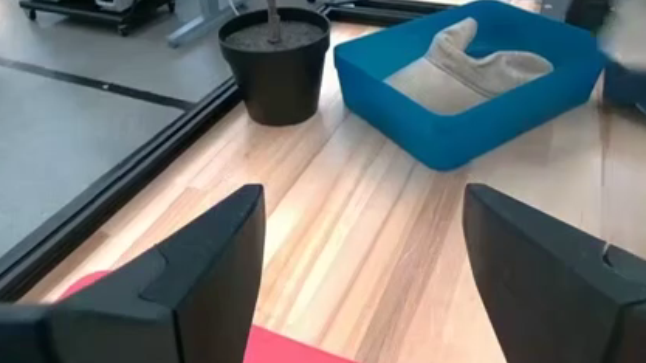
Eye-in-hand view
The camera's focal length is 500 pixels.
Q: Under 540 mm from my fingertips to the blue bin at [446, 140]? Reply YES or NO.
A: YES
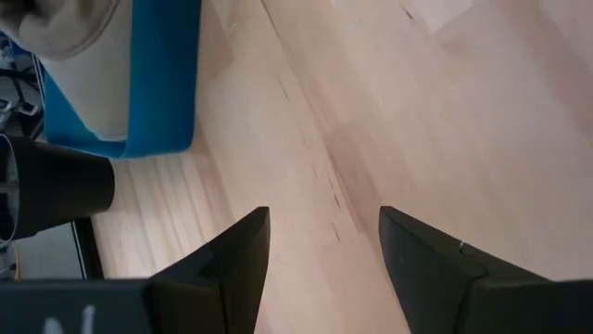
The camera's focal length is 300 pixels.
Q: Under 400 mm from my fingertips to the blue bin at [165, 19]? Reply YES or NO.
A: YES
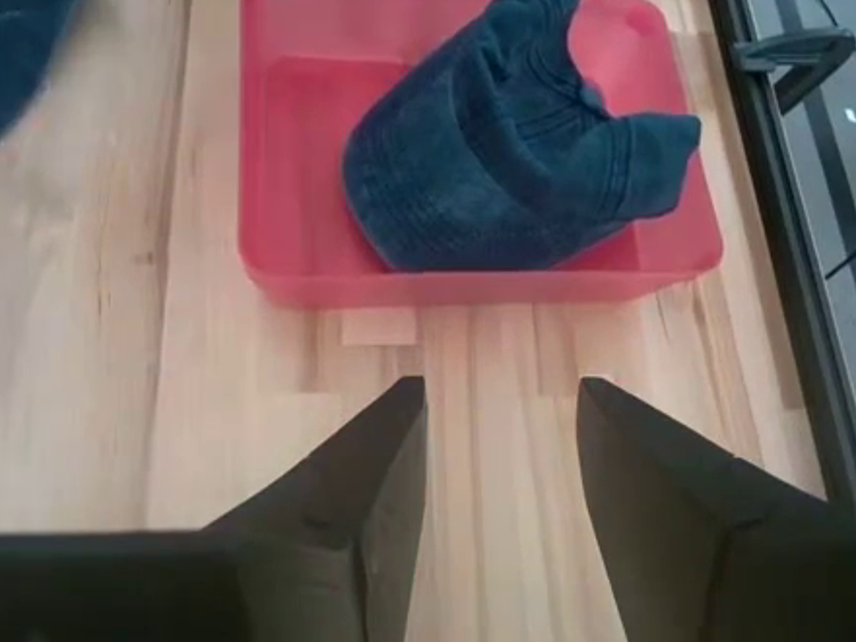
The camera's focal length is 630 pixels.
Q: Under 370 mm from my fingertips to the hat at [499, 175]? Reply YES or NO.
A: YES
